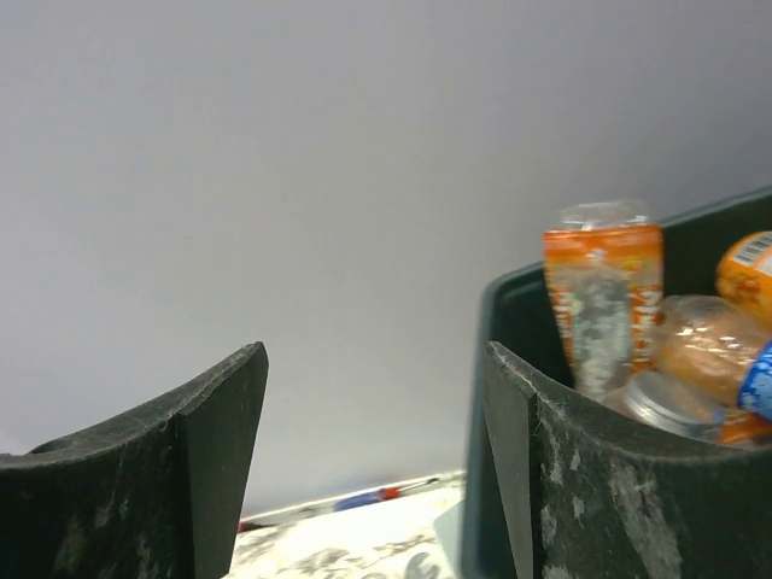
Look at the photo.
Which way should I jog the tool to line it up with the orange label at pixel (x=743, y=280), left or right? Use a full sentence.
To center on the orange label at pixel (x=743, y=280), the arm must translate right.
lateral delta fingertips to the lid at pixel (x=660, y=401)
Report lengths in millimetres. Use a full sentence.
Centering the tool tip on the lid at pixel (x=660, y=401) calls for a sideways translation of 165 millimetres to the right.
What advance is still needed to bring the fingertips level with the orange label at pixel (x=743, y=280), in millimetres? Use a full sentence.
The along-axis distance from the fingertips to the orange label at pixel (x=743, y=280) works out to 136 millimetres.
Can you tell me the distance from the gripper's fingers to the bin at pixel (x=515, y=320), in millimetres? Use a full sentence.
Right now, the bin at pixel (x=515, y=320) is 290 millimetres from the gripper tips.
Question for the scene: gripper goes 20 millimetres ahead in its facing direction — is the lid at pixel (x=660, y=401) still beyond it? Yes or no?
yes
